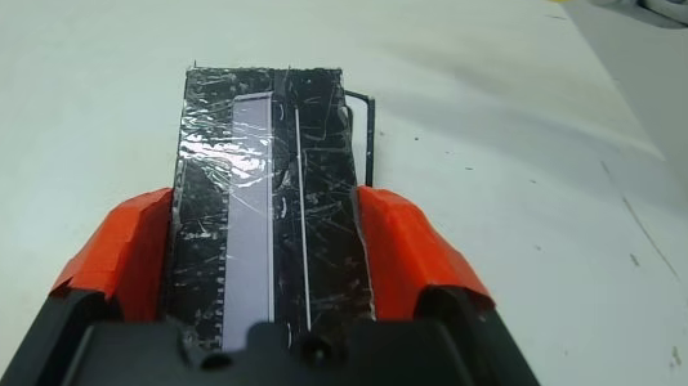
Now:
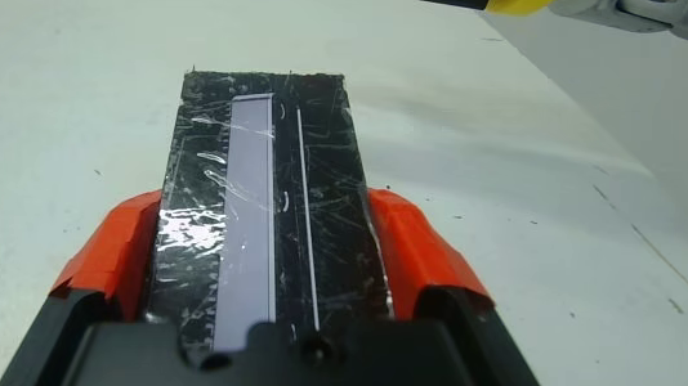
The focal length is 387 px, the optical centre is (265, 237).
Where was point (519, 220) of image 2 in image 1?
[518, 173]
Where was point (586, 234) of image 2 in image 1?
[573, 191]
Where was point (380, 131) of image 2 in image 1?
[423, 90]
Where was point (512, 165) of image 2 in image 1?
[532, 131]
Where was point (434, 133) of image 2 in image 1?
[471, 96]
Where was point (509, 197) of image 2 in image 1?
[517, 155]
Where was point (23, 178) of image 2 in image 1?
[151, 94]
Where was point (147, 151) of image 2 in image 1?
hidden
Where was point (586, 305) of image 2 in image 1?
[547, 236]
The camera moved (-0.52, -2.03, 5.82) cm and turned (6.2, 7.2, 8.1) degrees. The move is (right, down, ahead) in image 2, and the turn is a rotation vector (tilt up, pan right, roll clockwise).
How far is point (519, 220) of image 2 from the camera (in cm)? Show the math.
Match in image 1: (518, 173)
Lens distortion: small
With the camera's turn undone = (518, 173) rotated by (-6.2, -7.2, -8.1) degrees = (443, 189)
Disparity in x = 443 - 519 = -76 px
Pixels from centre = 443 - 265 = 178 px
Depth = (focal length · move right - pixels from centre · move ahead) / disparity = (387 · (-0.52) - 178 · 5.82) / (-76) = (-201.24 - 1035.96) / (-76) = -1237.2 / (-76) = 16.3 cm
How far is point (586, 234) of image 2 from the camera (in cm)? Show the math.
Match in image 1: (573, 191)
Lens distortion: small
With the camera's turn undone = (573, 191) rotated by (-6.2, -7.2, -8.1) degrees = (492, 199)
Disparity in x = 492 - 586 = -94 px
Pixels from centre = 492 - 265 = 227 px
Depth = (focal length · move right - pixels from centre · move ahead) / disparity = (387 · (-0.52) - 227 · 5.82) / (-94) = (-201.24 - 1321.14) / (-94) = -1522.38 / (-94) = 16.2 cm
